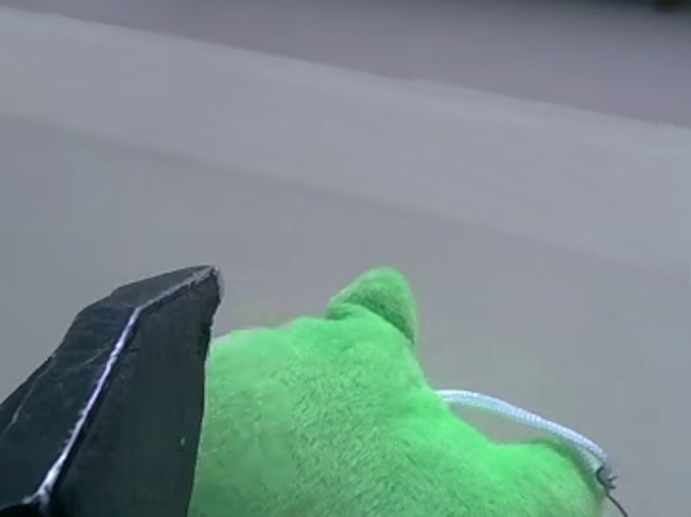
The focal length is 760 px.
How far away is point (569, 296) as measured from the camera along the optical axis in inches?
8.26

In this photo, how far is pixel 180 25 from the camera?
0.300 meters

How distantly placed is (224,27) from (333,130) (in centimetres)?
7.5

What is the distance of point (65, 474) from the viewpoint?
0.203 feet

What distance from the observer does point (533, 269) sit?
0.217 metres

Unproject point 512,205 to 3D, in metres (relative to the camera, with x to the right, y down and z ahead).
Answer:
(0.052, -0.017, 0.232)

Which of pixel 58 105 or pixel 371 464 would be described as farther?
pixel 58 105

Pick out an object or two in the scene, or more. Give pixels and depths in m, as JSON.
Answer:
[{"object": "green toy", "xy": [357, 496], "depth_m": 0.136}]

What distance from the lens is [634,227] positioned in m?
0.223

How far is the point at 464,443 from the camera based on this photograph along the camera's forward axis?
151 millimetres

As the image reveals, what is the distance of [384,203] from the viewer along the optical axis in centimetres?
23.8

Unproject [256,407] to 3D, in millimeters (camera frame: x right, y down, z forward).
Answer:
(-16, 27, 144)

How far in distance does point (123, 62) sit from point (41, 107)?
35 mm

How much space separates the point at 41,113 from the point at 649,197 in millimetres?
214

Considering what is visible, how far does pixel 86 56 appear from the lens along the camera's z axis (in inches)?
11.64

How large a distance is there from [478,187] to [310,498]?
0.427ft

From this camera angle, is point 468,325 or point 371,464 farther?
point 468,325

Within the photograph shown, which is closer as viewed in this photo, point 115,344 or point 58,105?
point 115,344
